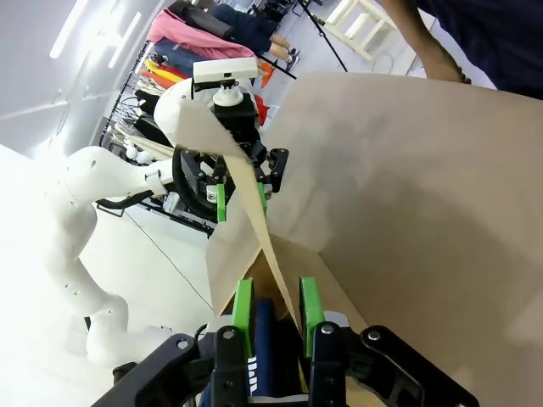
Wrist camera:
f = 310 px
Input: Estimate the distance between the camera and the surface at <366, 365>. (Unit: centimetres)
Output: 11
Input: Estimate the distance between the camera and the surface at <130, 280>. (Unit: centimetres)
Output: 156
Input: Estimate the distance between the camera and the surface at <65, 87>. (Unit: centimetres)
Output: 299
